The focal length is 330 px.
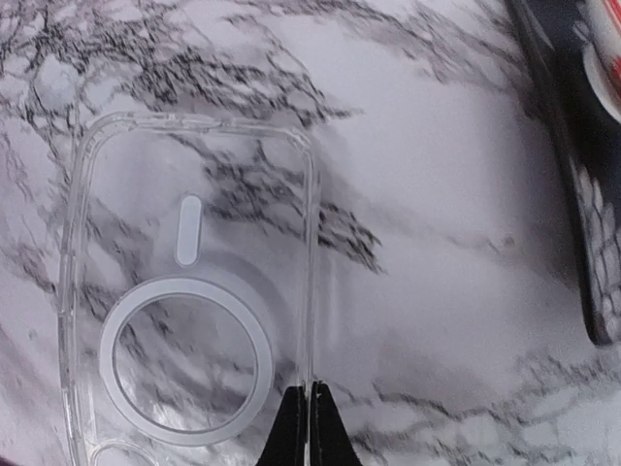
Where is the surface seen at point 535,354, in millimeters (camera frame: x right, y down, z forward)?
(97, 52, 110)

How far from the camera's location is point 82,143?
114 millimetres

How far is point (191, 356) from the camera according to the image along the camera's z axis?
0.107 meters

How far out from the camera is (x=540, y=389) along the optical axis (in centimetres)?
10.8

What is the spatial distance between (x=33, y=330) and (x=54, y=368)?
0.019 m

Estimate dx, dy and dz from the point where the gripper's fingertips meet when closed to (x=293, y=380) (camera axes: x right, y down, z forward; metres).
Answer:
(-0.004, 0.000, 0.014)

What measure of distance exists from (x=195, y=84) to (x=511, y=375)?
17.2 centimetres

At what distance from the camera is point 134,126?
11.5 centimetres

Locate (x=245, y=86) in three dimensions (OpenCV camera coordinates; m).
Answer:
(-0.022, -0.054, 0.118)

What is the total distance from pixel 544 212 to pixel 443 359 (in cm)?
7.5

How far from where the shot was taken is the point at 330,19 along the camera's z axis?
12.2 cm

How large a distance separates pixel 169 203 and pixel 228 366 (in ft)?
0.199

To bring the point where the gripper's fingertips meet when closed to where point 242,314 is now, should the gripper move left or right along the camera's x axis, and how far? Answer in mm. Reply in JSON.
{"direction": "left", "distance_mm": 21}

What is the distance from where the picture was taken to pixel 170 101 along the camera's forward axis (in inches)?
4.59

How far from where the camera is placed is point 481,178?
0.117 metres

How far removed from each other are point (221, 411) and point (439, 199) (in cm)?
11.0

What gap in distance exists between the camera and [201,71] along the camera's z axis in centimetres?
11.8

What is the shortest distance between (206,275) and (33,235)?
8.2cm

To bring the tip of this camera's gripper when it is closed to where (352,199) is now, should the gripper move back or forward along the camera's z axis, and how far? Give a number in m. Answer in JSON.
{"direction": "forward", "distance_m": 0.021}

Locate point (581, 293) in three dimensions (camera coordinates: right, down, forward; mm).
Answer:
(99, 23, 89)

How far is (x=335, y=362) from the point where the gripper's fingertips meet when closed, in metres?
0.019

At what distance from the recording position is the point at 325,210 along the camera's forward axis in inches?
4.47
